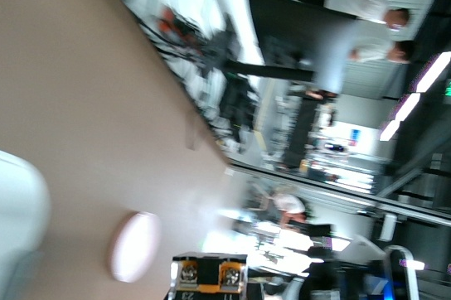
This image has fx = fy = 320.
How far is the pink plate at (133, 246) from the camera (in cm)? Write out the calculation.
Real size: about 19.3 cm
Edge pixels: (123, 282), (143, 212)
Size in the image = sqrt((143 - 123)^2 + (282 - 212)^2) = 73 px
Depth = focal length * real size / size in the image = 320 * 19.3 / 73 = 84.6 cm
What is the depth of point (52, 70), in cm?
48.3
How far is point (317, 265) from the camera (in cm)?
29.3
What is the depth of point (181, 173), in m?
1.06
